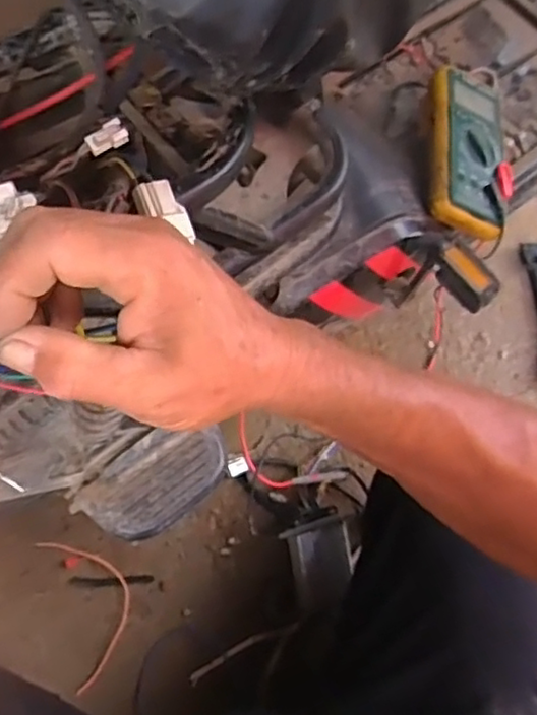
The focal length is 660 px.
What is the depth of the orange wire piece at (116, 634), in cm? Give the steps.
Endpoints: (40, 542), (82, 694)
True size ≈ 19.7 cm
Size in pixels = √((82 - 40)² + (694 - 542)²) = 158 px
Depth = focal length × true size / size in pixels = 660 × 19.7 / 158 = 82.3 cm
